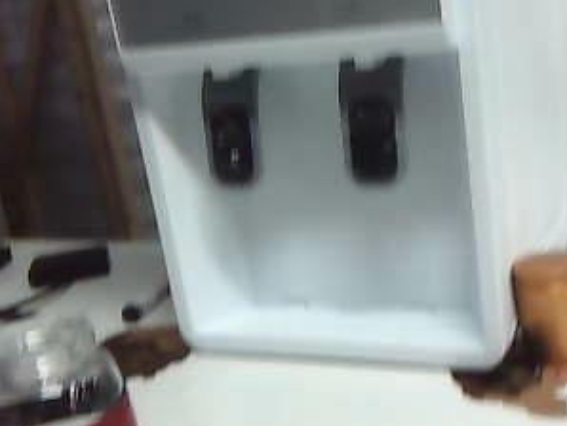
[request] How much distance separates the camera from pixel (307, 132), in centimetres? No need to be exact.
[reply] 59 cm
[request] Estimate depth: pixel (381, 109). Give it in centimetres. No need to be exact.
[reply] 53 cm
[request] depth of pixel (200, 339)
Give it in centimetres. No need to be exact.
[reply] 66 cm
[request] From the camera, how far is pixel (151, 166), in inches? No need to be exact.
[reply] 25 in
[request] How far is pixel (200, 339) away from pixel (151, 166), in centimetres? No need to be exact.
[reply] 14 cm
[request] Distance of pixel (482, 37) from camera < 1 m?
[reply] yes
